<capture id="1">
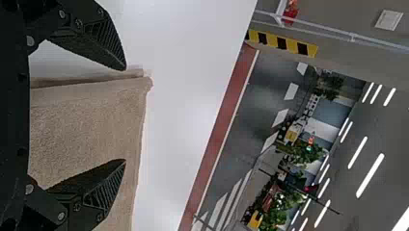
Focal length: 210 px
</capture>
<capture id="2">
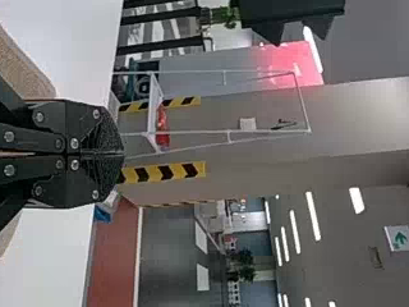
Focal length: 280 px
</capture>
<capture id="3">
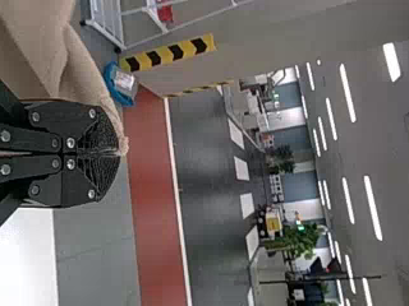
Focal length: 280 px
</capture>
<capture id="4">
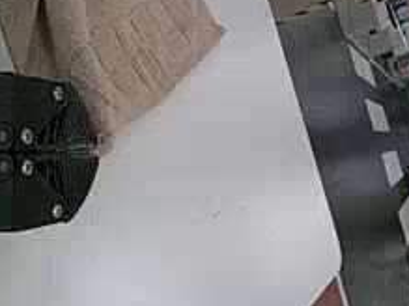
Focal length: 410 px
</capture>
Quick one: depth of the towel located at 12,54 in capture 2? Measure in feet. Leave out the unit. 0.8
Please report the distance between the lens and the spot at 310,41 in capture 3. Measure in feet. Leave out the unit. 7.2
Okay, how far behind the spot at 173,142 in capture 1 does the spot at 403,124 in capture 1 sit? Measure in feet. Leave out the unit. 14.0
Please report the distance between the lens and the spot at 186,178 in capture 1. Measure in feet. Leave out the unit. 1.9
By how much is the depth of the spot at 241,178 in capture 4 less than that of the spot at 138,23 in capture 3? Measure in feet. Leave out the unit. 5.9
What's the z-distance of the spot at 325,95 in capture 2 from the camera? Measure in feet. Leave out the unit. 7.3
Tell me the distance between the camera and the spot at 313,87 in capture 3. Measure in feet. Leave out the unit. 32.4
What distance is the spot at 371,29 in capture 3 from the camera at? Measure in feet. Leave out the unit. 6.9
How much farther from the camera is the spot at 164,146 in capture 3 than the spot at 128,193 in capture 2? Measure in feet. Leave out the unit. 1.6
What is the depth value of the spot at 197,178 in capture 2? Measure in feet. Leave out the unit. 7.3
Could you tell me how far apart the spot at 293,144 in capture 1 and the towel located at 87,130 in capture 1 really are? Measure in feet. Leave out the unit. 30.9
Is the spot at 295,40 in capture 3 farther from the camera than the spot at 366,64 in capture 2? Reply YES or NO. NO
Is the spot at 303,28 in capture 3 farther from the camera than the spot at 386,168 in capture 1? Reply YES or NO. NO
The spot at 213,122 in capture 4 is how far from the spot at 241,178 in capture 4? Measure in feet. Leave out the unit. 0.2
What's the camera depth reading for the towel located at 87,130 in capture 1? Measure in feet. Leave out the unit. 0.8
